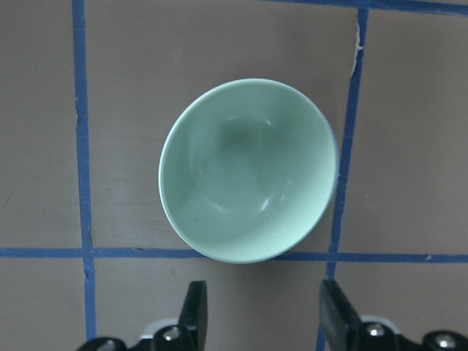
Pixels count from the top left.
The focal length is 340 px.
[request] Under 4 inches from my fingertips to the green bowl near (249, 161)?
Options: No | Yes
[reply] No
